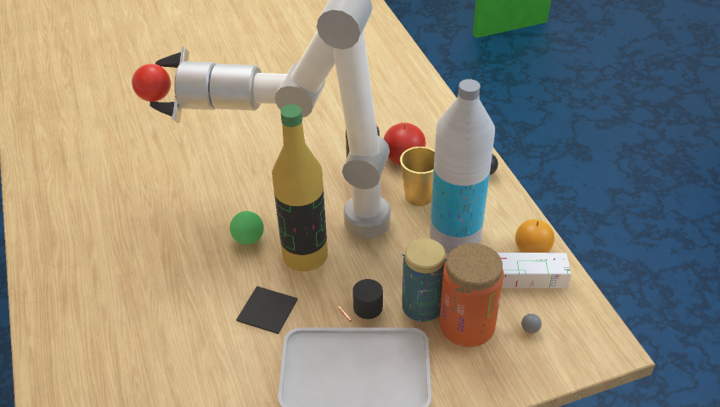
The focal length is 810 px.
**the depth at the cup at column 418, row 181? Report lengths in feet.**
4.5

**Taking depth into account, what's the distance between the jar at column 423, row 279 and point column 0, row 114? Report lengths in feet.**
3.2

**Which lies at the greater depth: point column 463, row 271 or the ball at column 246, row 227?**
ball at column 246, row 227

**depth from camera for point column 657, row 309
Report lengths in feet.**
7.6

